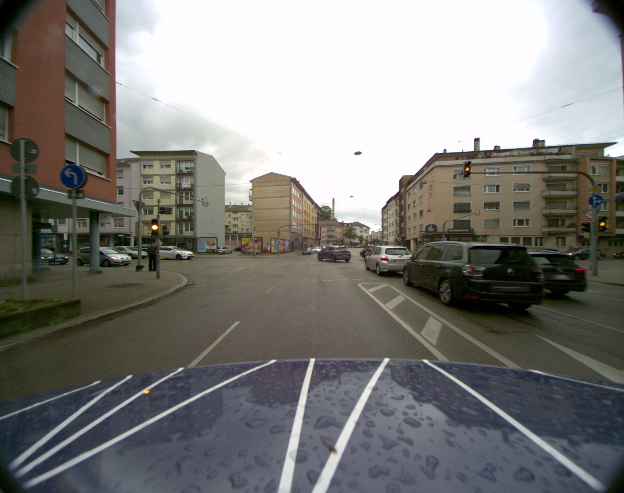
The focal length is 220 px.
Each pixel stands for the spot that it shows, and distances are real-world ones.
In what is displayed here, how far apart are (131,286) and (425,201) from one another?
44.9 meters

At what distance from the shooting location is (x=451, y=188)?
3645 centimetres

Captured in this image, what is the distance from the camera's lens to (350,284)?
9.11 metres

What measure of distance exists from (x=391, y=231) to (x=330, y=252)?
55235 millimetres

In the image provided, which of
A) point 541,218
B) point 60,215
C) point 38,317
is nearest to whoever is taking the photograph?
point 38,317

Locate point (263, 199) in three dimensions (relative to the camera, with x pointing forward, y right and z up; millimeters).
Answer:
(54752, -12327, 12292)

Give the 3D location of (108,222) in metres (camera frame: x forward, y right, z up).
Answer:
(11.41, -10.64, 1.36)

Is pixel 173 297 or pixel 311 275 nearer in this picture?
pixel 173 297

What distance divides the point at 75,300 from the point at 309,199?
70.0 metres

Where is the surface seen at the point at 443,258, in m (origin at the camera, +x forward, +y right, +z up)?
(5.92, 3.51, -0.26)

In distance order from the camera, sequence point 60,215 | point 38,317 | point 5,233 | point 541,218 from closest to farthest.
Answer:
point 38,317 → point 5,233 → point 60,215 → point 541,218

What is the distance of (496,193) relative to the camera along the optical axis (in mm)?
35565

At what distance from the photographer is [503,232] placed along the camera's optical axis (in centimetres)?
3548

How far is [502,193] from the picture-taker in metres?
35.4

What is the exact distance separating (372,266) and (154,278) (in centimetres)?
1152

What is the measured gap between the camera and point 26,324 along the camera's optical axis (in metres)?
4.02

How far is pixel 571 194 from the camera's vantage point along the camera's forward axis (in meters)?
33.9

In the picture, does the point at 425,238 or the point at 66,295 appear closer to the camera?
the point at 66,295

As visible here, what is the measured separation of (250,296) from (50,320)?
14.6ft

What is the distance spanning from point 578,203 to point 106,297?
2180 inches

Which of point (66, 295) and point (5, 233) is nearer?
point (66, 295)

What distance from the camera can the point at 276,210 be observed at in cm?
5415

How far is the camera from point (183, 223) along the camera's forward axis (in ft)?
135
